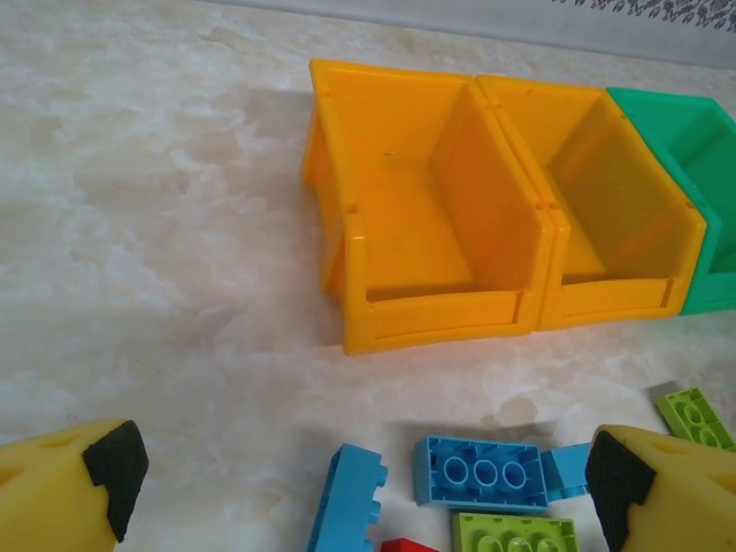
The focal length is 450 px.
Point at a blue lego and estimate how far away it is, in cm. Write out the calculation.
Position in the image: (468, 476)
Opposite edges: (415, 469), (544, 481)
Apparent size = √((544 - 415)² + (481 - 469)²) = 130 px
Physical size ≈ 6.7 cm
Depth = focal length · physical size / apparent size = 450 · 6.7 / 130 = 23.2 cm
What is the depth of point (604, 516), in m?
0.088
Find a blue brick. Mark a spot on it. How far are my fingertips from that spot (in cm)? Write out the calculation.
Where the fingertips would meet: at (364, 444), depth ≈ 9.4 cm
Blue brick: at (564, 465), depth ≈ 22.9 cm
Ahead = object depth - fingertip depth = 22.9 - 9.4 = 13.5 cm
Right of the fingertips ≈ 10.3 cm
Down from the fingertips ≈ 6.1 cm
Total distance = √(ahead² + right² + down²) = √(13.5² + 10.3² + 6.1²) = 18.0 cm
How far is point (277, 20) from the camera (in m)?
0.443
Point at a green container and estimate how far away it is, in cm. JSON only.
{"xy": [688, 131], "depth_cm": 40.7}
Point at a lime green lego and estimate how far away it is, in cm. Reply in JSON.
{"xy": [476, 531], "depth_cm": 22.4}
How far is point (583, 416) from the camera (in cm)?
28.4
